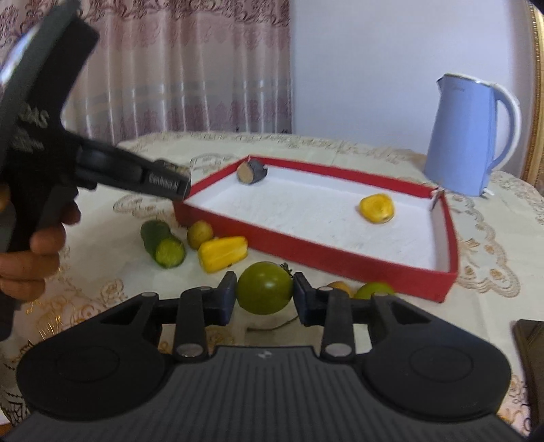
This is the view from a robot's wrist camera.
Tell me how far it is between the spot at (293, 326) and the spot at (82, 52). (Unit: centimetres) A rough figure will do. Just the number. 21
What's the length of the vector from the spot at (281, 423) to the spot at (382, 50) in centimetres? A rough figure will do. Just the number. 126
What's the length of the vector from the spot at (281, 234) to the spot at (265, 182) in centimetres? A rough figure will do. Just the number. 19
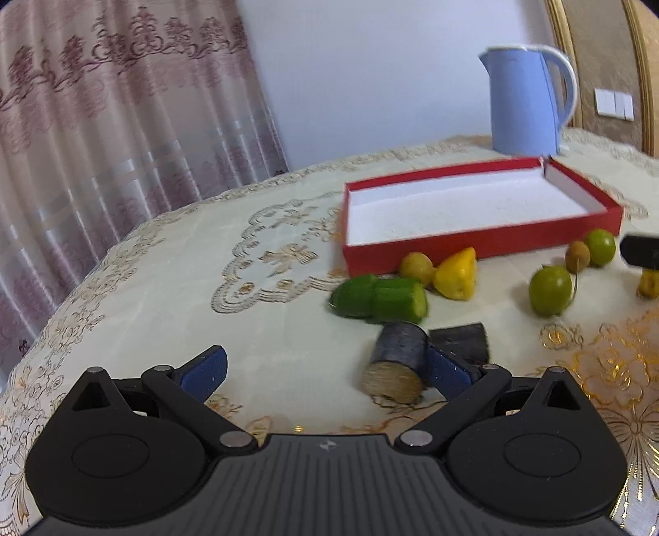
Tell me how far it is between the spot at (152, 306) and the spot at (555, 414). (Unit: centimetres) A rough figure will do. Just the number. 38
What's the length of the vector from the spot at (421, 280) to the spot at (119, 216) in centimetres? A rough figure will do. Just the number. 92
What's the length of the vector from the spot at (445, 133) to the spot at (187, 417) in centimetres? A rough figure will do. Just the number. 131
